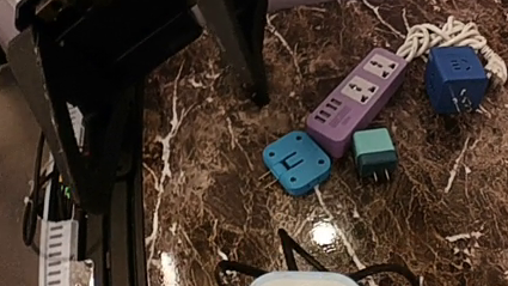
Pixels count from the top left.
If only the left half of the picture were kept, would the teal plug at (374, 153) be cropped out? Answer in JSON. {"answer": "yes"}
If a level laser beam moves downward across the image from its top, which of the purple power strip at (357, 90) or the teal plug at (374, 153) does it cross first? Answer in JSON. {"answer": "the purple power strip"}
If the robot turned its wrist camera as little as possible so that the dark blue socket cube at (456, 79) ended up dead centre, would it turn left or right? Answer in JSON. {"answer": "right"}
To make space for a caption beside the dark blue socket cube at (456, 79), away from the teal plug at (374, 153), should the image be padded on the left or right edge? Answer in JSON. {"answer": "right"}
